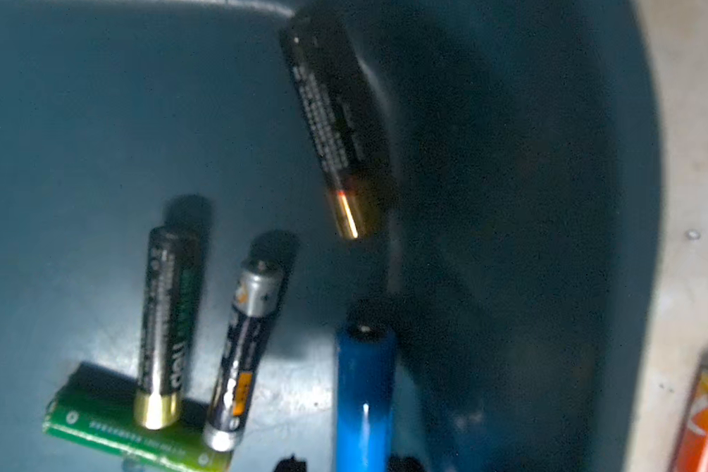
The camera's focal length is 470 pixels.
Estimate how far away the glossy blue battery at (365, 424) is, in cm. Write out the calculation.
Actual span ≈ 1.3 cm
Edges: (336, 424), (392, 425)
Apparent span = √((392 − 336)² + (425 − 424)²) = 56 px
Distance from the camera = focal length × actual span ÷ apparent span = 470 × 1.3 ÷ 56 = 10.9 cm
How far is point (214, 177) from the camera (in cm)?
10.6
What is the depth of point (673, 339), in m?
0.126
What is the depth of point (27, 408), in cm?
11.5
